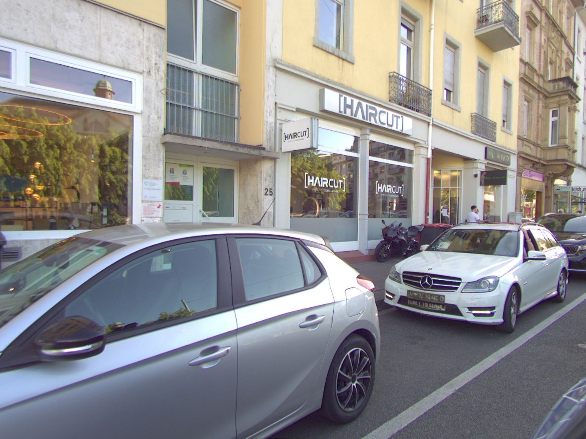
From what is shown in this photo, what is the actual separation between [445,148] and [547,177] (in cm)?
1236

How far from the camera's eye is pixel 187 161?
7.44 m

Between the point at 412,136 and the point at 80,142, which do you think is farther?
the point at 412,136

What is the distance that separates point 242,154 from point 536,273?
5.53m

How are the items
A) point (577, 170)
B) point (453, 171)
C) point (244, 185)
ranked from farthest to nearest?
1. point (577, 170)
2. point (453, 171)
3. point (244, 185)

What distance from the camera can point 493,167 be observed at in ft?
55.3

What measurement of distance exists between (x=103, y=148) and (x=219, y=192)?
2.76 metres

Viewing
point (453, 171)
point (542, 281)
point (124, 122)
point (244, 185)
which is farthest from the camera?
point (453, 171)

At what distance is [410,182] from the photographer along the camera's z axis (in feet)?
40.7

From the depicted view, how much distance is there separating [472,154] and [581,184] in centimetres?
1750

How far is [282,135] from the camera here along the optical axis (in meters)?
8.01

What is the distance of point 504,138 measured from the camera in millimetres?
17056

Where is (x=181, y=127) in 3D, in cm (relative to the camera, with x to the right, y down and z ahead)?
(-204, -163, 657)

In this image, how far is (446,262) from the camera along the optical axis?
5.31 meters

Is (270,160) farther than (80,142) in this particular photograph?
No

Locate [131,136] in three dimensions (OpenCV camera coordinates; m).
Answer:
(-2.71, -1.34, 6.00)

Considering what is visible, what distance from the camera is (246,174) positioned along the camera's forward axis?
811 centimetres

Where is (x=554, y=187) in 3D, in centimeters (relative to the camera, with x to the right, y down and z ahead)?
(1613, -190, 2297)

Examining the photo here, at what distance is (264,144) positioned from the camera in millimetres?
7673

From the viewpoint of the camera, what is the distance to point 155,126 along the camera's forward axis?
6.06 meters

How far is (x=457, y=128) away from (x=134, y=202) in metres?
11.9

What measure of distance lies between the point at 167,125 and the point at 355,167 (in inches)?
211

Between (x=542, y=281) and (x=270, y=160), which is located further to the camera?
(x=270, y=160)
